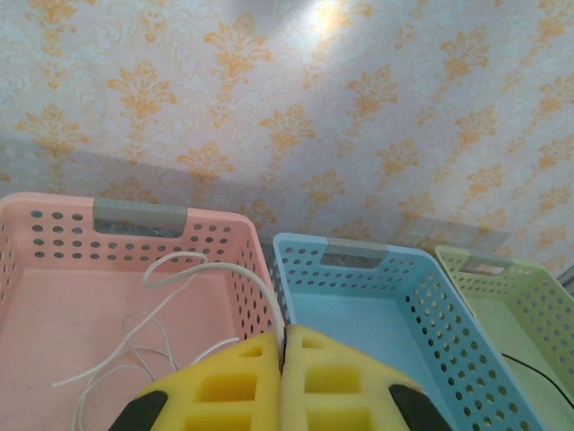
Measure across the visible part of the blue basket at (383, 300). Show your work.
Actual size ≈ 25.8 cm
Edges: (276, 236), (519, 390)
Apparent size = √((519 − 276)² + (390 − 236)²) = 288 px
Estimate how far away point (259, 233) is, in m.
0.46
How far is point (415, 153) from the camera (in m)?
0.42
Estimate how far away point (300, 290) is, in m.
0.41
